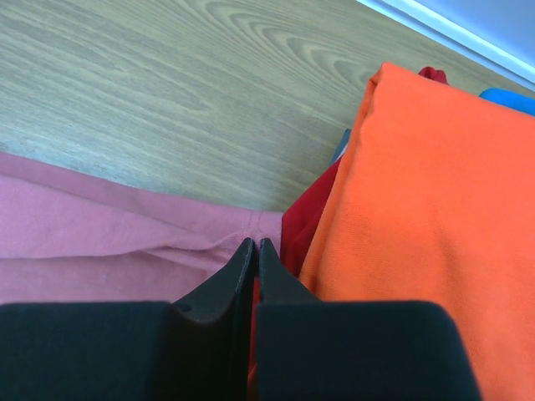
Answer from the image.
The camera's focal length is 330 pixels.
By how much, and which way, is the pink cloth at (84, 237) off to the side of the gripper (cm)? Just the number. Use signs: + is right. -11.4
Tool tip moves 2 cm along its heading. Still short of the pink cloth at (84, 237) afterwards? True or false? true
